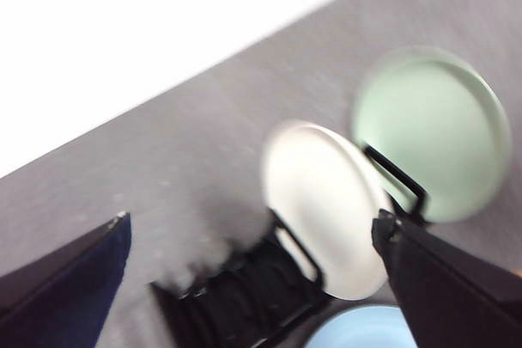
Query: Relative to where the hand is now, is the green plate at <427, 112> left or right? Answer in a sentence.
Result: To reach the green plate at <427, 112>, the hand has to go right.
Query: State whether the blue plate at <366, 328> appears left or right of the gripper. Answer in a sentence.
Result: For alignment with the blue plate at <366, 328>, the direction of travel is right.
Query: Tell me how much farther the gripper must advance to line up with the blue plate at <366, 328>. (Unit: centimeters) Answer in a sentence.
Result: Along the gripper's pointing direction, the blue plate at <366, 328> lies ahead of the fingertips by 23.6 cm.
Query: Quick one: depth of the green plate at <427, 112> in centimeters? Answer in a sentence.
Result: Relative to the camera, the green plate at <427, 112> sits at a depth of 50.6 cm.
Query: In the wrist camera image, does the gripper need to move up or down to point straight at the blue plate at <366, 328>? Answer in a sentence.
Result: For pointing at the blue plate at <366, 328>, the required shift in the wrist image is down.
